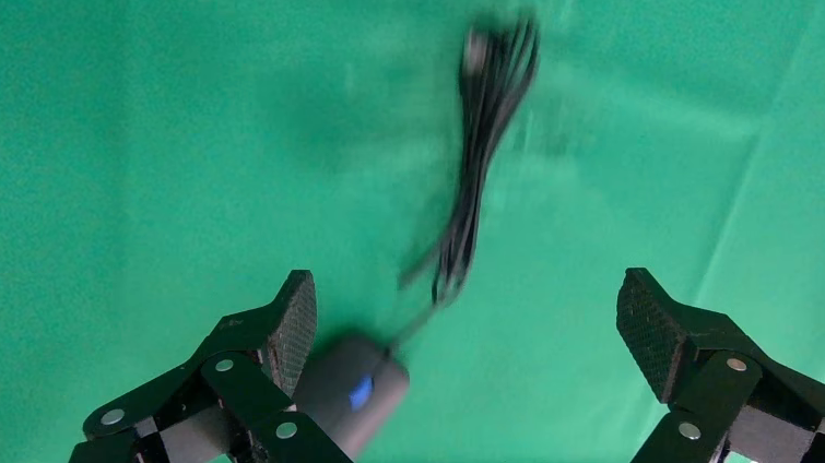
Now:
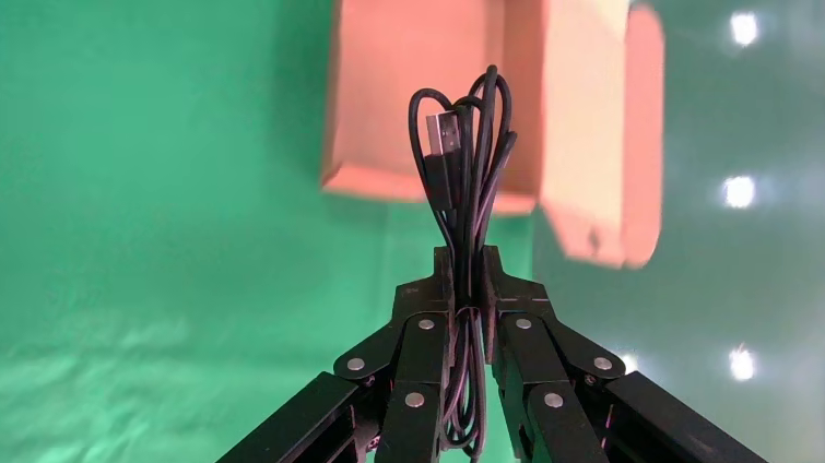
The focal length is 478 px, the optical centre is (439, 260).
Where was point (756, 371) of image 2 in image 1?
out of view
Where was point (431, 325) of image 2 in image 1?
on the gripper
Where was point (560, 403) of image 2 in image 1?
on the gripper
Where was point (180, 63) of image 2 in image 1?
out of view
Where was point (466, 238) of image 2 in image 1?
moved
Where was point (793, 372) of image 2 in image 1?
out of view
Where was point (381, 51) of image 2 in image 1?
out of view
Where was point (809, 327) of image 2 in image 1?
out of view
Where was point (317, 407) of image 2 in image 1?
on the gripper
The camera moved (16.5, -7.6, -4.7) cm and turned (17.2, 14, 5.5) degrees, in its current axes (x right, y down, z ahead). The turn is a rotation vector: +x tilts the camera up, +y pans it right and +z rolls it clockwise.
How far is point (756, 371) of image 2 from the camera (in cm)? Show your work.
Match in image 1: out of view, so can't triangulate
Depth ≈ 64.6 cm
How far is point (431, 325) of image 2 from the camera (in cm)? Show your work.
Match in image 1: it moves with the camera, so can't triangulate
Depth ≈ 11.4 cm
